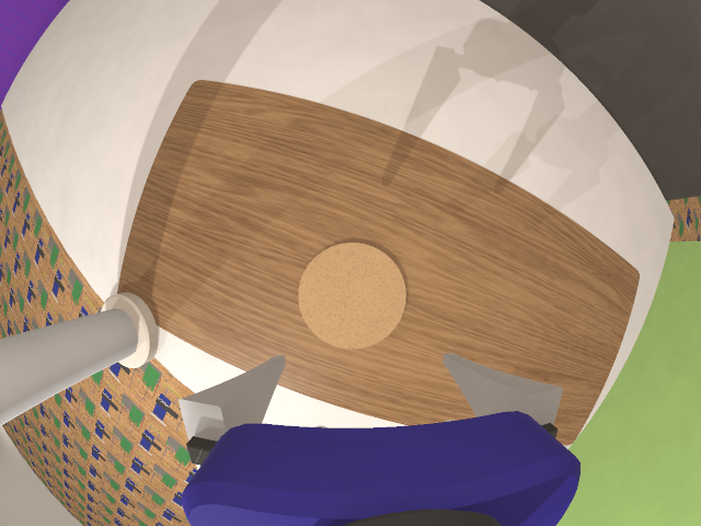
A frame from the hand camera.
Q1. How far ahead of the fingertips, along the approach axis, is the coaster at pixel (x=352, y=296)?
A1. 10.4 centimeters.

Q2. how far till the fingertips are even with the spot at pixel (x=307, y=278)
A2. 10.4 centimeters.

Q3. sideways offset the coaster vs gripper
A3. 0.6 centimeters left.

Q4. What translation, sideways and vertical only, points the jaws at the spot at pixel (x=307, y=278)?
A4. 4.8 centimeters left, then 4.0 centimeters up.

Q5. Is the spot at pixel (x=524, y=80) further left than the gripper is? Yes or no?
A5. No.

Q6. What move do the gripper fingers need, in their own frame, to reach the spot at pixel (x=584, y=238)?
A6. 28.2 centimeters right, then 8.5 centimeters up, then 10.7 centimeters forward.

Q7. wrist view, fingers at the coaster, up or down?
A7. Up.

